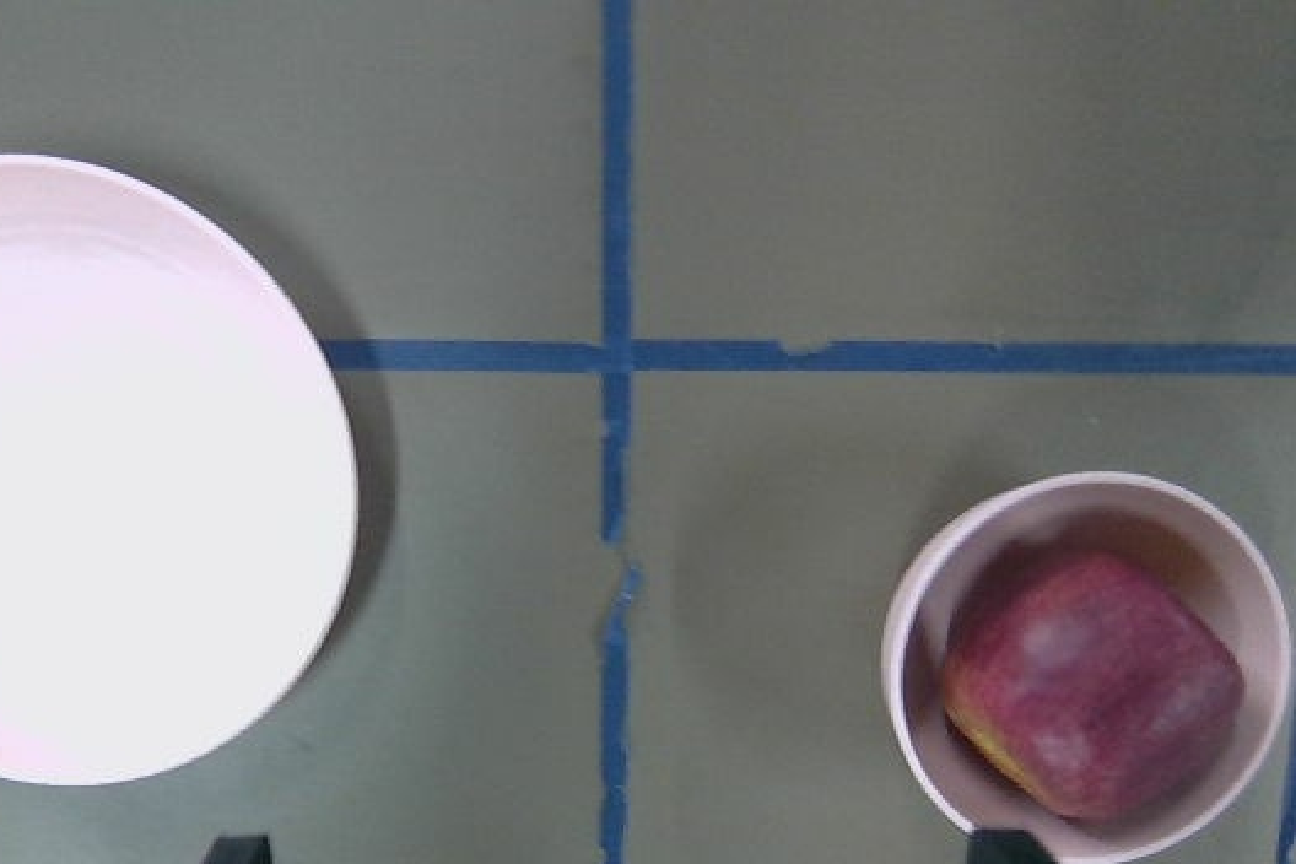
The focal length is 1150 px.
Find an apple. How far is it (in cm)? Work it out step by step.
Position in the image: (1083, 676)
Opposite edges: (985, 580), (1186, 781)
Span in pixels = √((1186 - 985)² + (781 - 580)²) = 284 px
Actual span ≈ 8.6 cm
Depth = focal length × actual span / span in pixels = 1150 × 8.6 / 284 = 34.8 cm
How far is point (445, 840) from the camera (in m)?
0.412
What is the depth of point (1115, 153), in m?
0.370
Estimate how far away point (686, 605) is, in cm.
39.7
